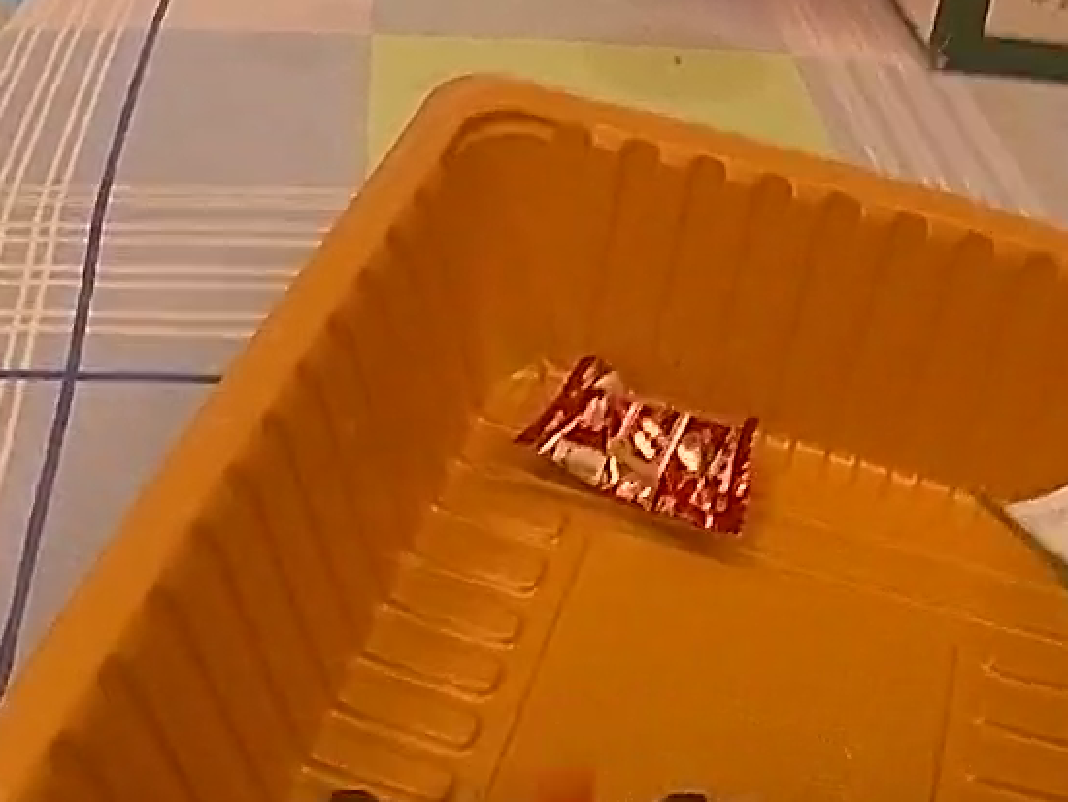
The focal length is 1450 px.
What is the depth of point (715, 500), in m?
0.322
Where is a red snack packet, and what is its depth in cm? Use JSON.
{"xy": [678, 467], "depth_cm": 32.5}
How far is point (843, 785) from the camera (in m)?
0.286
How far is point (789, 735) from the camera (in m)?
0.295
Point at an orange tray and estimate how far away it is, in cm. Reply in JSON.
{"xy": [344, 589], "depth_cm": 29.0}
